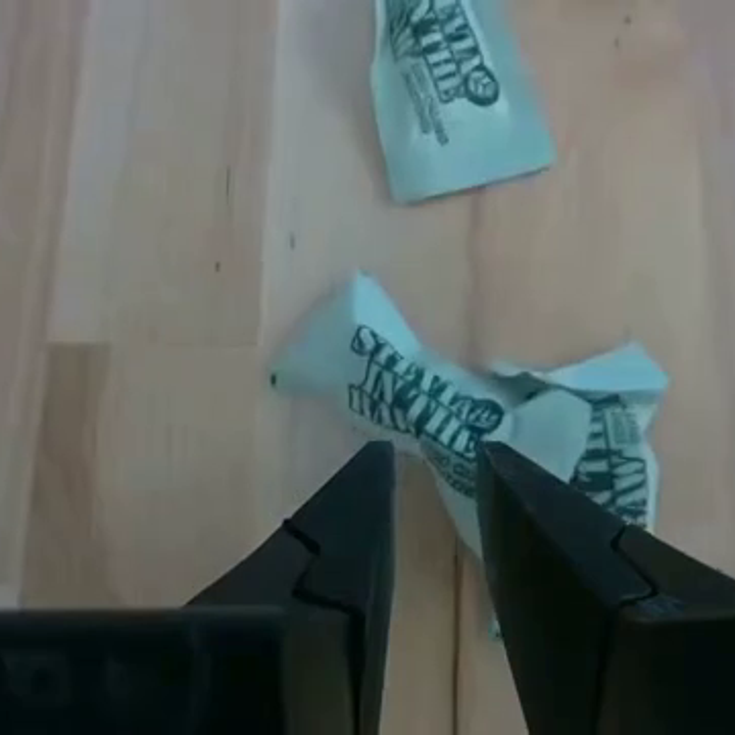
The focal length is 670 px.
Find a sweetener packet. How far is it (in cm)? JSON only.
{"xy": [460, 119], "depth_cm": 13.5}
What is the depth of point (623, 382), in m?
0.12
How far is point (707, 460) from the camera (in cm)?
11.8
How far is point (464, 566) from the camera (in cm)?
11.8
